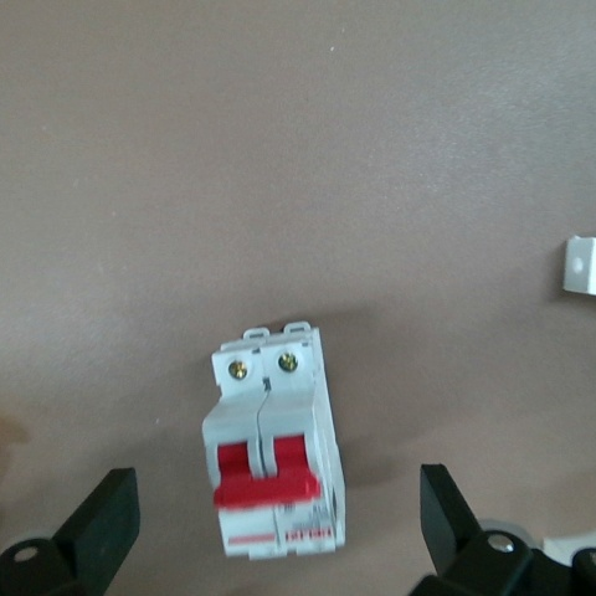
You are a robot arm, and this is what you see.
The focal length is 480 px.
jaw alignment to the circuit breaker: left: 0.000 m; up: 0.016 m
